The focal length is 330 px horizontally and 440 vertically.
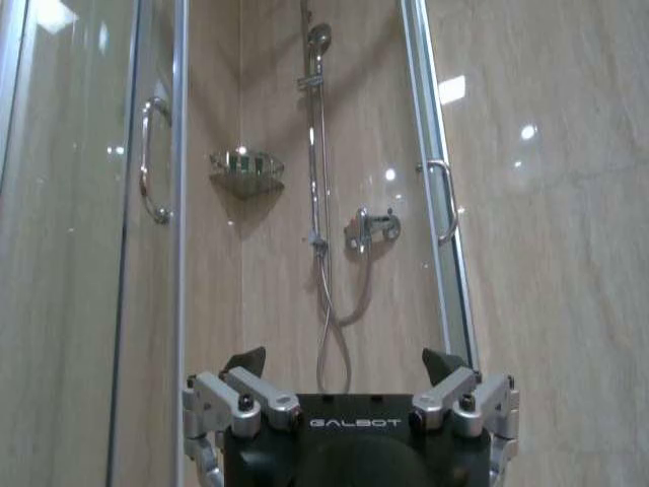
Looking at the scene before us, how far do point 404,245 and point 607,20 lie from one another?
836 mm

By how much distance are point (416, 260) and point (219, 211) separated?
0.772 metres

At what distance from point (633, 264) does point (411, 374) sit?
0.679 metres

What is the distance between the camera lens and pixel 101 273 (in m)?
0.821

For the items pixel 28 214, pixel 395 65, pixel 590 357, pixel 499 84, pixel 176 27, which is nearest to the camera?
pixel 176 27

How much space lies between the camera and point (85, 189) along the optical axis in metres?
0.810

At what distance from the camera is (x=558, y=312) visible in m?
0.980

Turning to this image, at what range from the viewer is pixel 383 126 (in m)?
1.284

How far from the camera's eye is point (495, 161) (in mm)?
1119

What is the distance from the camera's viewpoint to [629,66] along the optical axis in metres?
1.011

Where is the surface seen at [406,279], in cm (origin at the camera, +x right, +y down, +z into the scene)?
(27.2, 7.5, 115.4)

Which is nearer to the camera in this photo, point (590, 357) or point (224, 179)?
point (590, 357)

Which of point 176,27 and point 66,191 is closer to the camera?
point 176,27

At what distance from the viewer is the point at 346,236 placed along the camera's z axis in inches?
48.19

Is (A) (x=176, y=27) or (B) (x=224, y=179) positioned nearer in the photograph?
(A) (x=176, y=27)

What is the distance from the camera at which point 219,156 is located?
4.296 ft

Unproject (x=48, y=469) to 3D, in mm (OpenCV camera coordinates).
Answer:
(-574, 334, 666)

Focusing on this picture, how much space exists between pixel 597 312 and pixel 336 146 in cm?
96.3

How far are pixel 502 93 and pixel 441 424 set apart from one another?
1.236 m

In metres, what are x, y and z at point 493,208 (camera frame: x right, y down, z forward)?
(0.553, -0.108, 1.098)

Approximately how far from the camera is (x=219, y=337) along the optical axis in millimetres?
1212

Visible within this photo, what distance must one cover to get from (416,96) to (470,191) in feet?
1.523

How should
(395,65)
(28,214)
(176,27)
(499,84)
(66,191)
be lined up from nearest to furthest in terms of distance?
(176,27), (28,214), (66,191), (499,84), (395,65)
